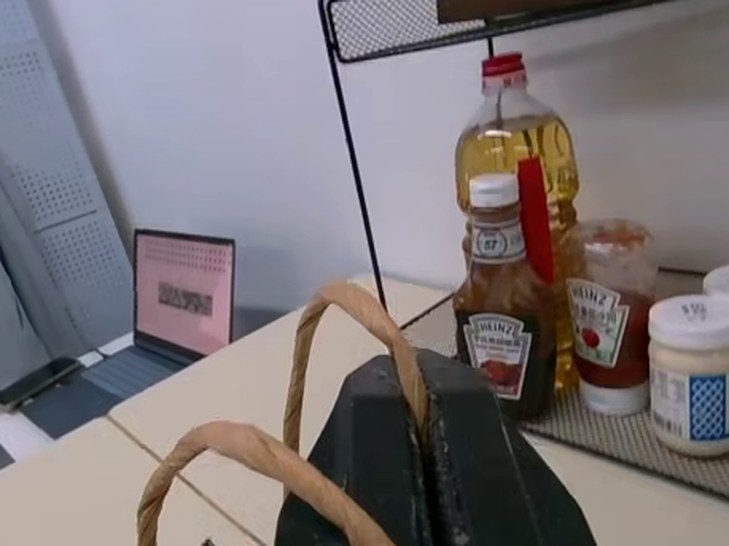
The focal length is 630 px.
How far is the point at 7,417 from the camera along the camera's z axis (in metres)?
1.017

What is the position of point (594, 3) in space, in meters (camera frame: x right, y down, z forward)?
(0.130, -0.153, 0.372)

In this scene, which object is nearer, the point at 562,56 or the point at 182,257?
the point at 562,56

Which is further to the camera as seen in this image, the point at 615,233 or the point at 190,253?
the point at 190,253

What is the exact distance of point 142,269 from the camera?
3.725 feet

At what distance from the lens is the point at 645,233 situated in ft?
1.488

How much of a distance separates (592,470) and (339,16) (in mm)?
374

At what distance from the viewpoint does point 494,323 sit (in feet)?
1.591

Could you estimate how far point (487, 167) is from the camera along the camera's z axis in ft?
1.638

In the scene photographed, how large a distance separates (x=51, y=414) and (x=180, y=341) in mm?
239

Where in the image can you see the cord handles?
(314, 475)

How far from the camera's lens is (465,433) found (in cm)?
6.7

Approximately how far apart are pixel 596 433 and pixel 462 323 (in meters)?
0.129

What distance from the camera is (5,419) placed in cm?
101.3

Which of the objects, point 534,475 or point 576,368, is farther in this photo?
point 576,368

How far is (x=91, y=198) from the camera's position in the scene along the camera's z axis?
4.701ft

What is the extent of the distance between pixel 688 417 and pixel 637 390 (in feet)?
0.181

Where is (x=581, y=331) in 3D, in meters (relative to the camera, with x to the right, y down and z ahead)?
(0.164, 0.045, 0.481)
